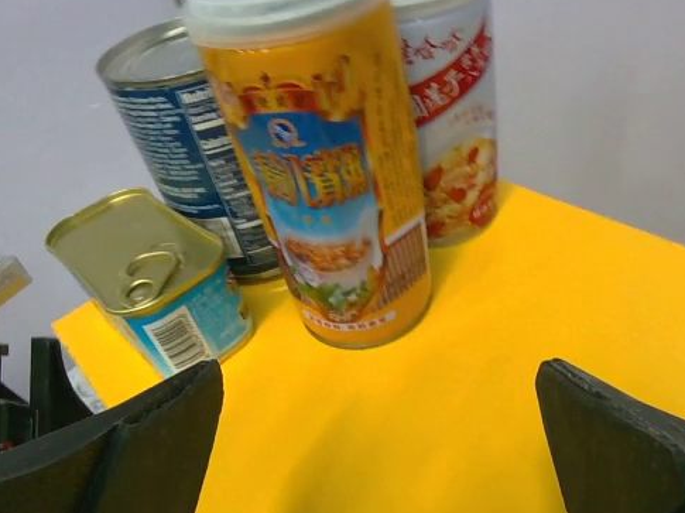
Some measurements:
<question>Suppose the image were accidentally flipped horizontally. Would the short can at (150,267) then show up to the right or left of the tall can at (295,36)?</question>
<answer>Right.</answer>
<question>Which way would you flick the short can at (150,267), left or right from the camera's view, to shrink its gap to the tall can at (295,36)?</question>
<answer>Right.</answer>
